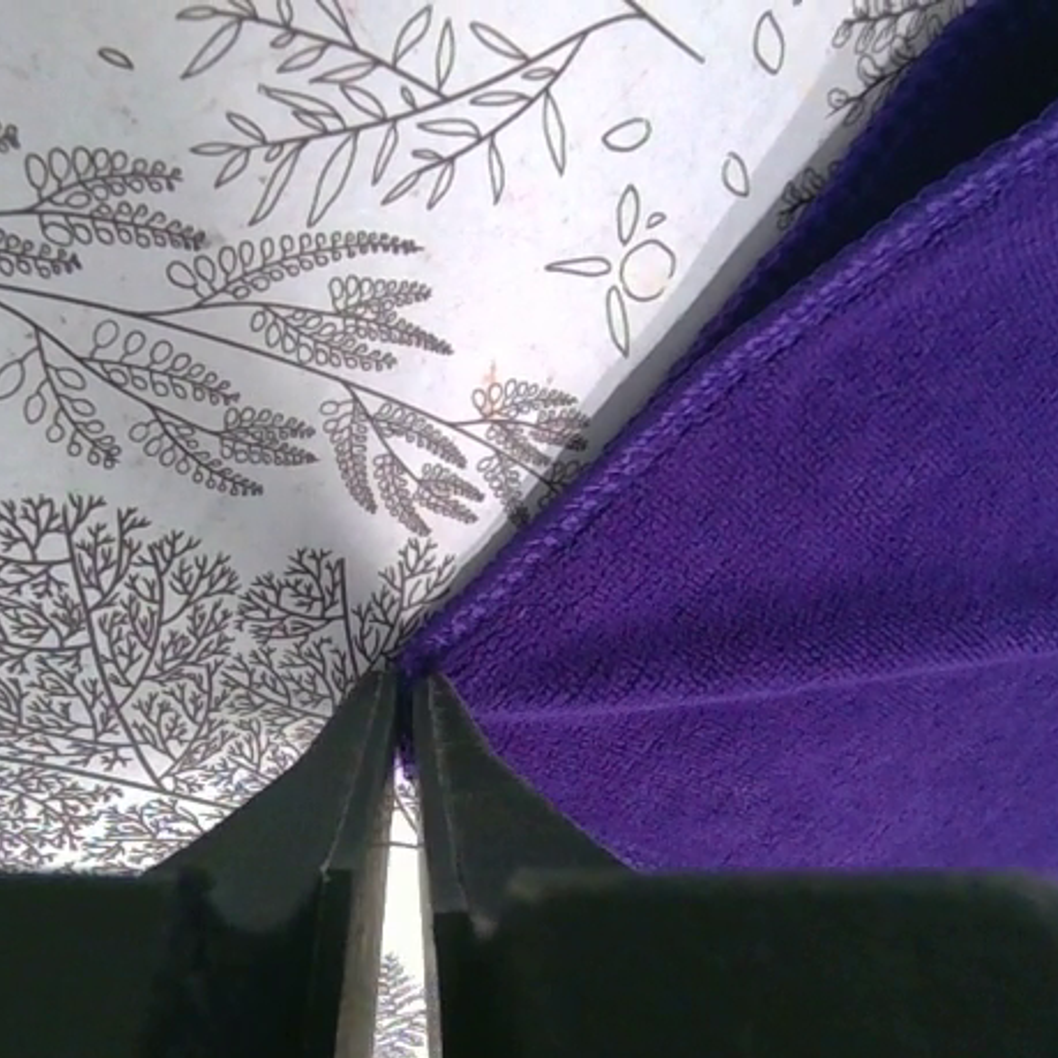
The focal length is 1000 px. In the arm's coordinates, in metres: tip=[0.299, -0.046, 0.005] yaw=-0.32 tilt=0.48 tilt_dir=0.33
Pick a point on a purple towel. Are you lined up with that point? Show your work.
Purple towel: pixel (934, 611)
Going straight down, the gripper lands at: (400, 689)
Error right in the picture ≈ 0.101 m
Error up in the picture ≈ -0.008 m, ignoring height (the point only appears above the landing spot because of the viewpoint)
Picture right, in the arm's axes = (cos(yaw), sin(yaw)) = (cos(-0.32), sin(-0.32)) = (0.949, -0.315)
Picture up, in the arm's axes = (-sin(yaw), cos(yaw)) = (0.315, 0.949)
Move = error right × picture right + error up × picture up = 0.101 × (0.949, -0.315) + (-0.008) × (0.315, 0.949) = (0.093, -0.039) m
Goal = tip + move = (0.299, -0.046) + (0.093, -0.039) = (0.392, -0.085) m
Length of the move = √(0.093² + (-0.039)²) = 0.101 m
Lined up (within 0.02 m)? 0.101 ≥ 0.02, so no
